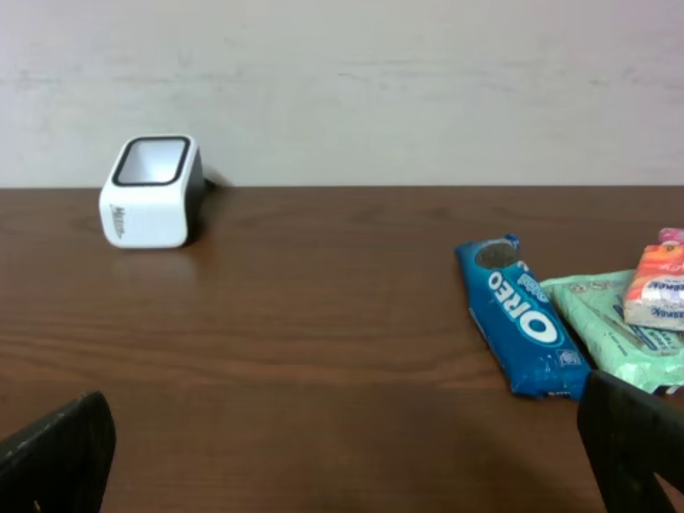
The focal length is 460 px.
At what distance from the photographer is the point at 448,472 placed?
0.265 metres

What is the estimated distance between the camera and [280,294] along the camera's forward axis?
1.360ft

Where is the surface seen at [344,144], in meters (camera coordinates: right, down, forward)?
(0.002, -0.143, 0.591)

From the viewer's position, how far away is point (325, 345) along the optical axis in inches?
14.04

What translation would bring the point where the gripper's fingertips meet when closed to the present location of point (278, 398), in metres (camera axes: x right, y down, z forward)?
(-0.041, 0.061, 0.217)

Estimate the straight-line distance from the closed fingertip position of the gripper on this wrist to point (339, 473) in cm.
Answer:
19.2

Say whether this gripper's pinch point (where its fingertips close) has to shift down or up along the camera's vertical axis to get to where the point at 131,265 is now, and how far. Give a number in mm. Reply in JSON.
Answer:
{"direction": "up", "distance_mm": 25}

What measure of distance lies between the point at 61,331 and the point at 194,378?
135 millimetres

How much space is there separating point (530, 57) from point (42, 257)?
58.0 cm

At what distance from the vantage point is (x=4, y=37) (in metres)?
0.540

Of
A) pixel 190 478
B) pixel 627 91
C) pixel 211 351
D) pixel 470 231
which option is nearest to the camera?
pixel 190 478

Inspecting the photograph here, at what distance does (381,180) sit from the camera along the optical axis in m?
0.615

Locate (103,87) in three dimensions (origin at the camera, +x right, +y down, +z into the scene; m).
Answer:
(-0.297, -0.210, 0.565)

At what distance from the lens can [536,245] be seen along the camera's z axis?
0.480m

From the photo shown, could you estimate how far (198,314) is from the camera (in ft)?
1.278

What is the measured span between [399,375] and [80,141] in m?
0.531

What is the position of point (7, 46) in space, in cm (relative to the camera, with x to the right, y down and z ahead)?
(-40.4, -25.4, 54.4)

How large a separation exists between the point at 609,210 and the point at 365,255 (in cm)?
30.6

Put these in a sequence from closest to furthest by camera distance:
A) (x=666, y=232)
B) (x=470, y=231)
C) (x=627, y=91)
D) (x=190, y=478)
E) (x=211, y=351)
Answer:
1. (x=190, y=478)
2. (x=211, y=351)
3. (x=666, y=232)
4. (x=470, y=231)
5. (x=627, y=91)

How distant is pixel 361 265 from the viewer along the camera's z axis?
453 mm

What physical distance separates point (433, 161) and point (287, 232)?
0.728ft

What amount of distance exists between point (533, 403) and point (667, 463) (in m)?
0.254

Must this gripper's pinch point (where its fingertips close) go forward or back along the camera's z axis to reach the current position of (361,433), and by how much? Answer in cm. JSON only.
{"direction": "forward", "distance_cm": 19.3}

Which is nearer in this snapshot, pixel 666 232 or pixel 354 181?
pixel 666 232

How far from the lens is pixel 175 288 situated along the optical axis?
0.423 meters

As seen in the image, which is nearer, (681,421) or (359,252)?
(681,421)

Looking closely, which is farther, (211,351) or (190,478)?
(211,351)
